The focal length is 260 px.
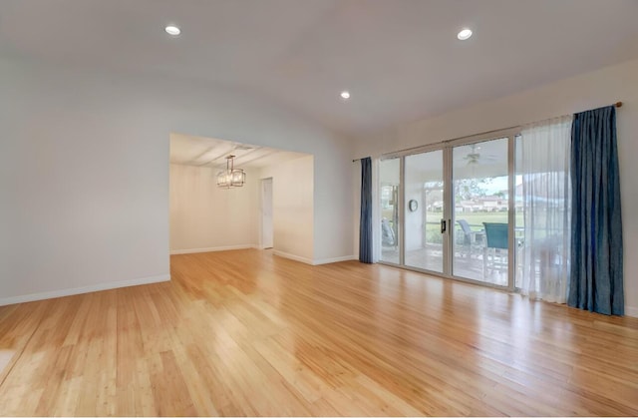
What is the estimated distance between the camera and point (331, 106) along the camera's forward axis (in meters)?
5.16

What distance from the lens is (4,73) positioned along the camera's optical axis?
3.44 m

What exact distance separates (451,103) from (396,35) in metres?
1.77

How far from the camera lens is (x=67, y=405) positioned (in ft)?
5.43

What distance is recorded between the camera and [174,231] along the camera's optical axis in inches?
289

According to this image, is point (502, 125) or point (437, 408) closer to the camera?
point (437, 408)

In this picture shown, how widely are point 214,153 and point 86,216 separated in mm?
2709

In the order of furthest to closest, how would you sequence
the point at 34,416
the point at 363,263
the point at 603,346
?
the point at 363,263, the point at 603,346, the point at 34,416

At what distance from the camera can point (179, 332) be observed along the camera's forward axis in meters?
2.66

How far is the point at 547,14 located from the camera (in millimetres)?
2680

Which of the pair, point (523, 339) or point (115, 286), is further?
point (115, 286)

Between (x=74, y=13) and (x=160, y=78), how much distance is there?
4.66 feet

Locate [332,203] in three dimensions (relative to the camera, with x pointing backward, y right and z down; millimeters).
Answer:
(-6320, 321, -143)

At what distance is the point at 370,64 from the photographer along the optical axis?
12.4 feet

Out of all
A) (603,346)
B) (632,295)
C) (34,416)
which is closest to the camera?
(34,416)

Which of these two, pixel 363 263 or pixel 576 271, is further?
pixel 363 263

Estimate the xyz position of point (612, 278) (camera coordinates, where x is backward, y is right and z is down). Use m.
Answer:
(-3.15, 3.50, 0.83)

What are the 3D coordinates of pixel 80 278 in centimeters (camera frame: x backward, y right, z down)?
(-388, -350, 102)

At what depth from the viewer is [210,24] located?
3145 millimetres

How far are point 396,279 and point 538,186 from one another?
2.52 metres

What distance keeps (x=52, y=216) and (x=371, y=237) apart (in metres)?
5.48

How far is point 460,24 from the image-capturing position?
2936 millimetres

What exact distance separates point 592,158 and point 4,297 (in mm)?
7665
